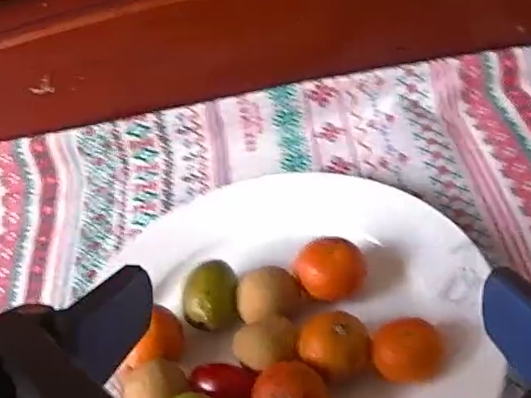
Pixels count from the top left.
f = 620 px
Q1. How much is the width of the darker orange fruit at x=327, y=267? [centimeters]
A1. 3.1 cm

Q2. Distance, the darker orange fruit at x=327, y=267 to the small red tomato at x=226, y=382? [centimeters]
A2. 7.1 cm

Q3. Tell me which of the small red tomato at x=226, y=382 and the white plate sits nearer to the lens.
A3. the small red tomato

